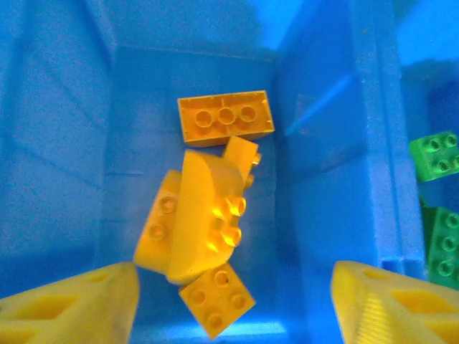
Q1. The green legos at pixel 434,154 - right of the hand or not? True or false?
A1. True

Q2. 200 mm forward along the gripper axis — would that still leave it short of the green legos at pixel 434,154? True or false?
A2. False

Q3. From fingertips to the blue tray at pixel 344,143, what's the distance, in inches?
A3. About 3.1 in

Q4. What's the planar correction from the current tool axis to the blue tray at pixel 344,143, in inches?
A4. 2.0 in to the right, 1.1 in up

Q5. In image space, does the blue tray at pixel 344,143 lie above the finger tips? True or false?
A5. True

